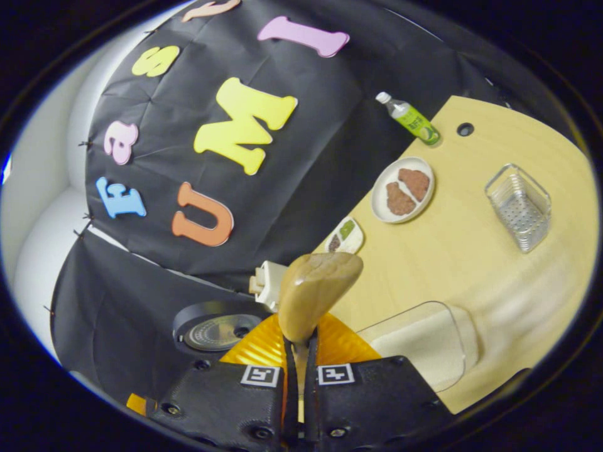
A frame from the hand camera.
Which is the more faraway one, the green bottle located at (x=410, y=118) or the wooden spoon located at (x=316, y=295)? I'd go with the green bottle.
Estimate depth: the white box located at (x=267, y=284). 660 mm or so.
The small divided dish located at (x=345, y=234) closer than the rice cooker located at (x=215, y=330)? No
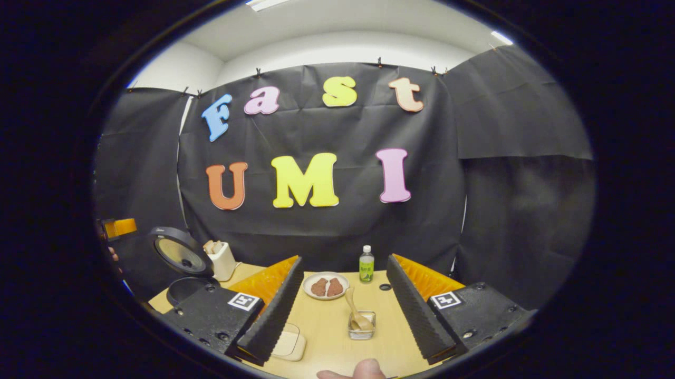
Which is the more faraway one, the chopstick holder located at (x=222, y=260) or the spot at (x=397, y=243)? I'd go with the spot at (x=397, y=243).
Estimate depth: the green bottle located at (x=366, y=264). 648 mm or so.
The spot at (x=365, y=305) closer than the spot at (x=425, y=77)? Yes
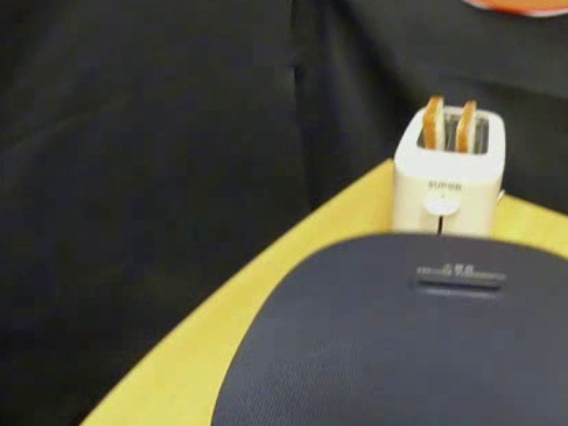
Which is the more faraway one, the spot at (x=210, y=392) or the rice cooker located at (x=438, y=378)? I'd go with the spot at (x=210, y=392).
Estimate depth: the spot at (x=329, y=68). 815 mm or so.
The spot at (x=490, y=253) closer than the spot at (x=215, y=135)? Yes
